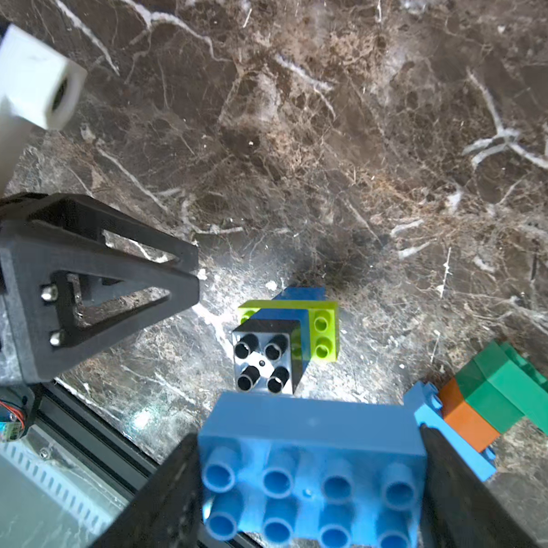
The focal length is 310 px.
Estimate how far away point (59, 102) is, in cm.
14.3
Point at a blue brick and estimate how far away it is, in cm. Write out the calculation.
Location: (311, 469)
Edge pixels: (202, 464), (424, 481)
Size in pixels = √((424 - 202)² + (481 - 464)²) = 223 px
True size ≈ 6.0 cm
Depth = focal length · true size / size in pixels = 310 · 6.0 / 223 = 8.3 cm
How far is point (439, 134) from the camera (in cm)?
21.0
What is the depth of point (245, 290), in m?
0.259
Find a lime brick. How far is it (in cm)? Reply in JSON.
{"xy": [324, 309], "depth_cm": 18.6}
